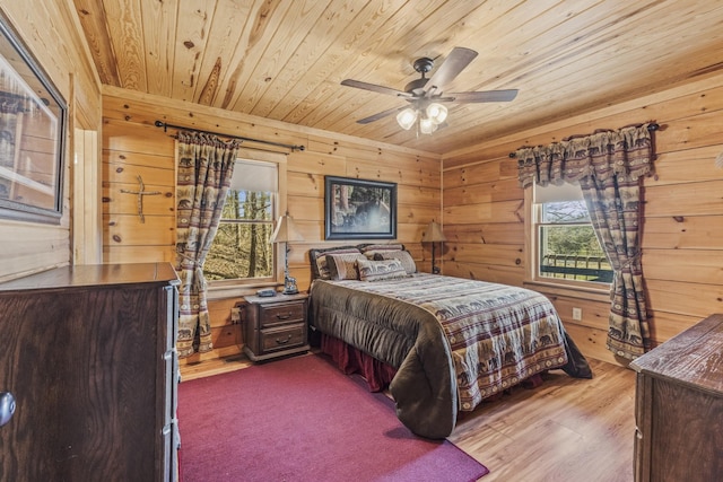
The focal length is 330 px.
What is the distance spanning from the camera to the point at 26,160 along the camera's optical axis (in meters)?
1.12

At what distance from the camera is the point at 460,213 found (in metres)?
4.44

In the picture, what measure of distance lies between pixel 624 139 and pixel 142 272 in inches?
143

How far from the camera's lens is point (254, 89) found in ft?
8.85

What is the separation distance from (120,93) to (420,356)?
3060 millimetres

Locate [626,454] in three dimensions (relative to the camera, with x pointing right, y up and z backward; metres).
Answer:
(1.43, -1.15, -1.78)

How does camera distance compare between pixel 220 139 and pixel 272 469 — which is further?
pixel 220 139

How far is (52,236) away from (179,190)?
145 centimetres

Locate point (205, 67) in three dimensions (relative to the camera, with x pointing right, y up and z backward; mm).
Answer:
(-1104, 1227, -2328)

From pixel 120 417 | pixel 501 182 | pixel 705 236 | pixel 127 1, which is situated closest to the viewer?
pixel 120 417

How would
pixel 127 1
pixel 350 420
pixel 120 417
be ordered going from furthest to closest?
pixel 350 420, pixel 127 1, pixel 120 417

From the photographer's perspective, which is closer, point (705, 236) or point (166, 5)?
point (166, 5)

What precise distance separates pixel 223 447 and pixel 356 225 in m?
2.59

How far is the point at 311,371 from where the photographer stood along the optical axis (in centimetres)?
282

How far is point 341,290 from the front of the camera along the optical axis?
2.99m

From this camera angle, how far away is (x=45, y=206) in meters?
1.30

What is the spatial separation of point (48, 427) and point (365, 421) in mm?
1631

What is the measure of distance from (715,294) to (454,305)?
205 cm

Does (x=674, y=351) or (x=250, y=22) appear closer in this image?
(x=674, y=351)

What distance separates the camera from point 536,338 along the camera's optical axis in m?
2.46

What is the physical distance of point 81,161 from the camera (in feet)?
7.93

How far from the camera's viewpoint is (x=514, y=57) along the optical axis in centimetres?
220

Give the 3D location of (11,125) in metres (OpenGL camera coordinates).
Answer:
(-1.08, 0.35, -1.02)
